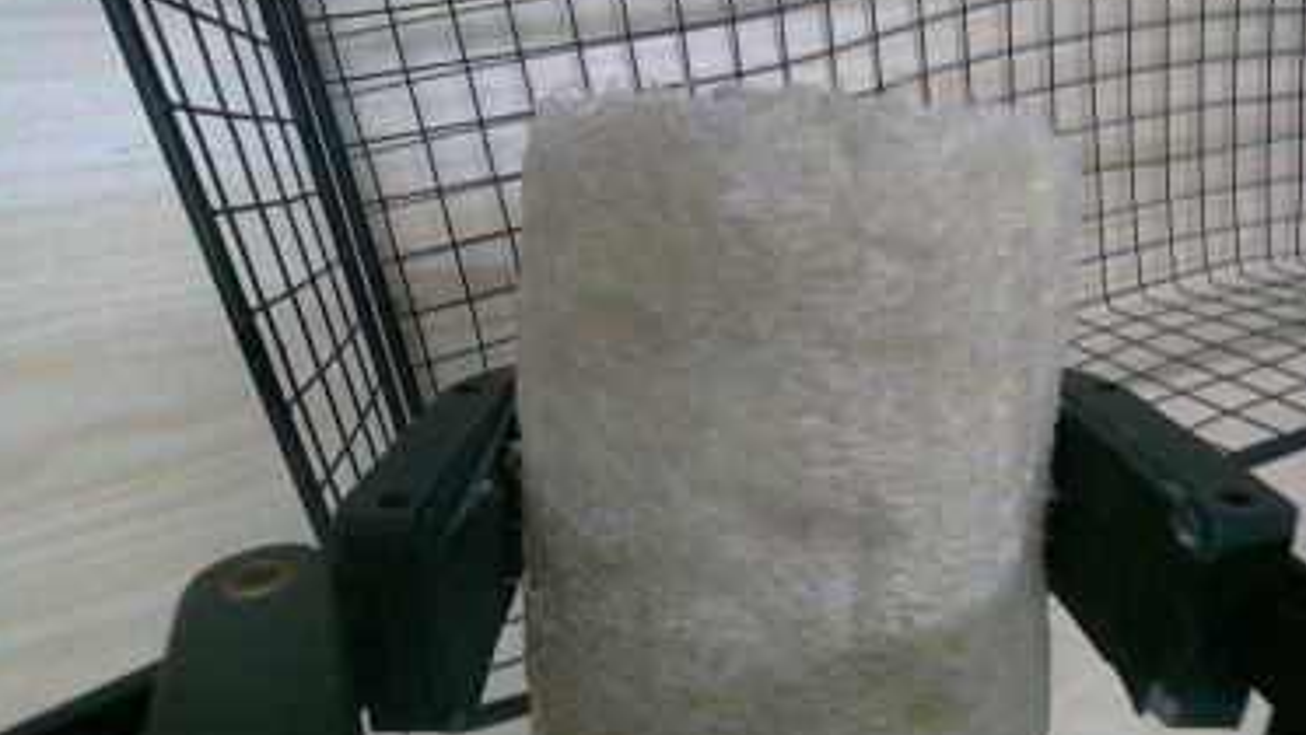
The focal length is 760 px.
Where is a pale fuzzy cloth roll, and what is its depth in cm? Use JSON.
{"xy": [800, 253], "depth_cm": 6.7}
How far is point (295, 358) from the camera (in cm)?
17.6
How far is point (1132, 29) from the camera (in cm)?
21.6
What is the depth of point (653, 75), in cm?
18.3
